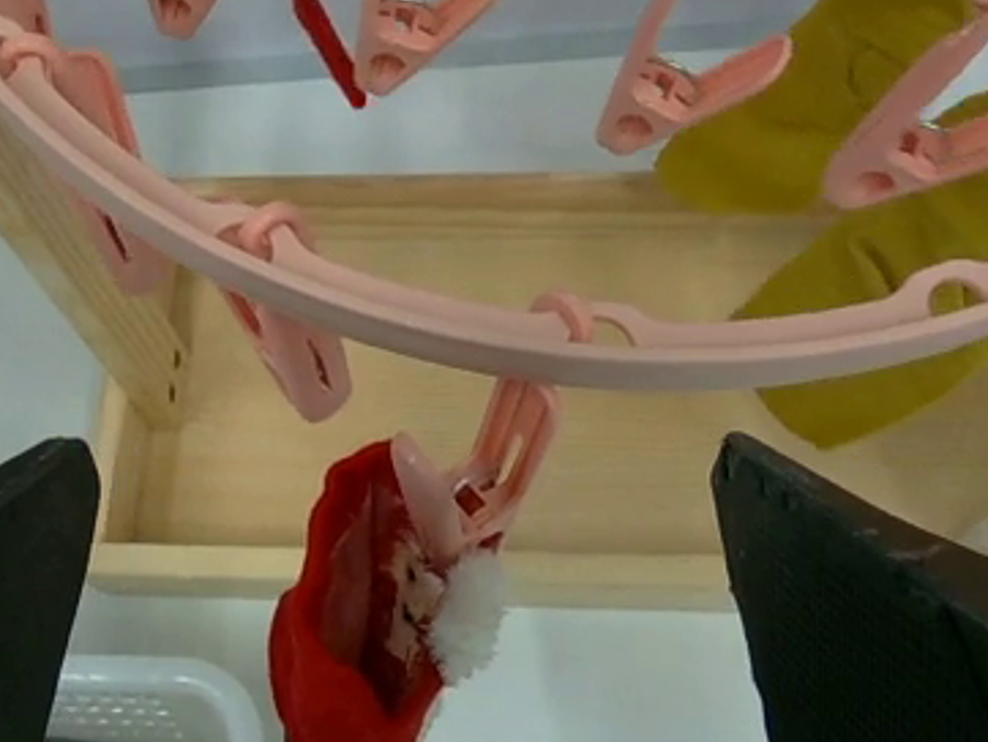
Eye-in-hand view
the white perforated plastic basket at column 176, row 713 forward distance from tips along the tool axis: 9.2 cm
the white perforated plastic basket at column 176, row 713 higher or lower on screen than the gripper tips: lower
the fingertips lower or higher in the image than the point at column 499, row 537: higher
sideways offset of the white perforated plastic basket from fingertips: 9.7 cm left
